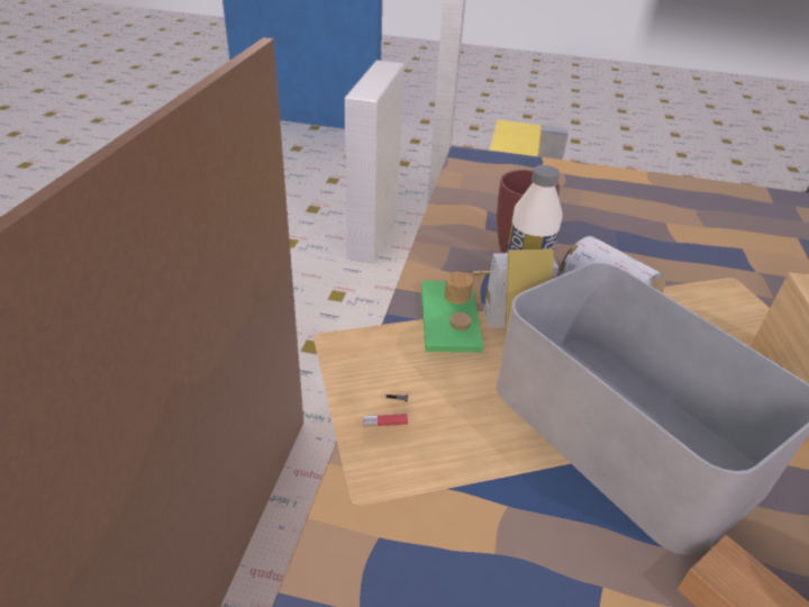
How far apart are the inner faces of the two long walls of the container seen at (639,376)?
150 millimeters

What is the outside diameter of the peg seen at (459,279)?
33 millimeters

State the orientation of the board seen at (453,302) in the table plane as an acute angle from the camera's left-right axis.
89 deg

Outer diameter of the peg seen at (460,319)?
25 millimeters

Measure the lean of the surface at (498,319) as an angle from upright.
0 deg

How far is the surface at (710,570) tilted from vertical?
90 deg

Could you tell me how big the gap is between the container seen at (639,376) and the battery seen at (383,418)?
107 millimeters

